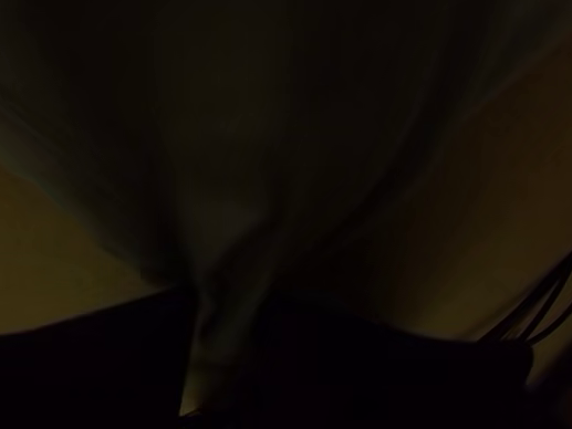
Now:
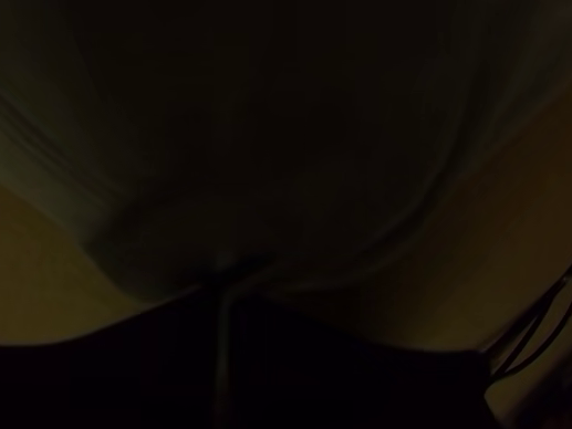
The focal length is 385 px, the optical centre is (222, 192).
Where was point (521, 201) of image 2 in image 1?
[540, 151]
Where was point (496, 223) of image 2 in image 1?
[513, 175]
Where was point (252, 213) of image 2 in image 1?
[229, 156]
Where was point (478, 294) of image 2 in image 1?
[496, 254]
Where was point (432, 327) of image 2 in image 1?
[446, 290]
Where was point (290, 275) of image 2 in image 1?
[280, 229]
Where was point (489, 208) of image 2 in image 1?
[505, 157]
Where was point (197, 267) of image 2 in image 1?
[172, 220]
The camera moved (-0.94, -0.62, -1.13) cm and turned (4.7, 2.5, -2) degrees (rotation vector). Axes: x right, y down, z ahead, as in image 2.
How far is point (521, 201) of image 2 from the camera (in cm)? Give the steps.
Match in image 1: (540, 151)
Lens distortion: too large to triangulate
Depth ~ 12.5 cm
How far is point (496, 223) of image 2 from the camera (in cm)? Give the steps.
Match in image 1: (513, 175)
Lens distortion: too large to triangulate
Depth ~ 12.7 cm
